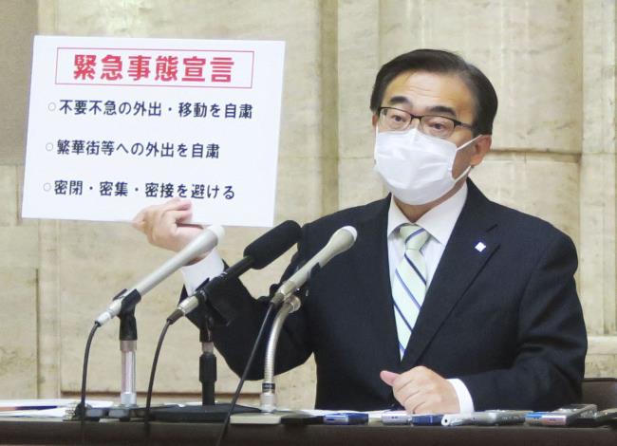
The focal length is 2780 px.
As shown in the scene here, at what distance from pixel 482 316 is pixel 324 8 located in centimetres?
439

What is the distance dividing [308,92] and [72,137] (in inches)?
174

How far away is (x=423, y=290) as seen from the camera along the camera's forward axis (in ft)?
26.0

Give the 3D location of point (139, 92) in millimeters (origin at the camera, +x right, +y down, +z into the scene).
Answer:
(-448, -345, 7348)

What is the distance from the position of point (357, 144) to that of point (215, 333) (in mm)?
4168

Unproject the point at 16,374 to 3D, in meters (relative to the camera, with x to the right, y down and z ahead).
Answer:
(-1.32, 0.68, 12.55)

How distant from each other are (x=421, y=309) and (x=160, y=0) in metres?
4.40

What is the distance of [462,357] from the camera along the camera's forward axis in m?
7.78

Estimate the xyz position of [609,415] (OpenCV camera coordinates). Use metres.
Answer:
(0.61, 0.39, 5.64)

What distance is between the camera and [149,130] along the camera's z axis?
7.36 m

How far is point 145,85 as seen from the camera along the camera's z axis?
7.38 m

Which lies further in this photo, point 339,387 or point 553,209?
point 553,209

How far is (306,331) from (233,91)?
1.18 m

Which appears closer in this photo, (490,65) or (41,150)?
(41,150)

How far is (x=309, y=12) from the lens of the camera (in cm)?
1187

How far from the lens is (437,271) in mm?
7895

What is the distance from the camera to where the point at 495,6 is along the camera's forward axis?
11398mm

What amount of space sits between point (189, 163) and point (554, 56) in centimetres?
441

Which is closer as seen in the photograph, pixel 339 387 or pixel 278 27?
pixel 339 387

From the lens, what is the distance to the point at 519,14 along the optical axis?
11.4m

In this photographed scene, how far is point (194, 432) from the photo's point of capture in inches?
227
